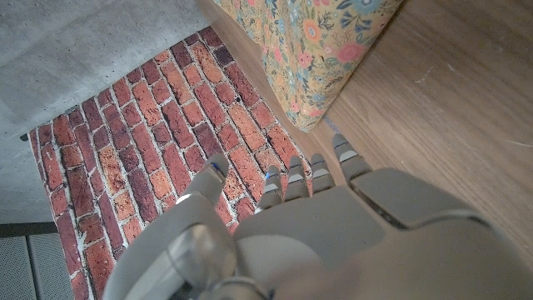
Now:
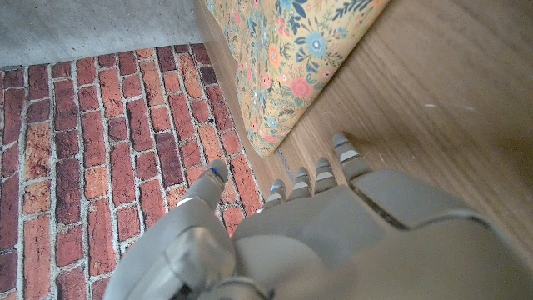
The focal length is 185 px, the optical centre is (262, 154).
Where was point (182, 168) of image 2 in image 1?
[225, 153]
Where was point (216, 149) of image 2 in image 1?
[250, 126]
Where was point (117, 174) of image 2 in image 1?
[174, 172]
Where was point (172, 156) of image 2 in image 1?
[213, 144]
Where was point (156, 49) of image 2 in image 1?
[171, 48]
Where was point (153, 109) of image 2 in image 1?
[184, 106]
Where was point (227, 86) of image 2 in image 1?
[245, 60]
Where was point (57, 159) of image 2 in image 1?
[126, 173]
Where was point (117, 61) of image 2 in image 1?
[142, 73]
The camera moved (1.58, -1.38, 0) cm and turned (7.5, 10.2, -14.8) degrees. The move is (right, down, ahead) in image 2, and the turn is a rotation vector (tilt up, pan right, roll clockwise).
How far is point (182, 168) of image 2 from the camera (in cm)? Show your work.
In image 1: (225, 153)
Lens distortion: small
Corrected for the turn = (225, 153) rotated by (-7.5, -10.2, 14.8) degrees = (188, 163)
Disparity in x = 188 - 182 = 6 px, too small to triangulate
Depth by eye: about 59.2 cm
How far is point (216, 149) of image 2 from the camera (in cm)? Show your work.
In image 1: (250, 126)
Lens distortion: small
Corrected for the turn = (250, 126) rotated by (-7.5, -10.2, 14.8) degrees = (221, 143)
Disparity in y = 143 - 149 = -6 px, too small to triangulate
Depth by eye: about 63.4 cm
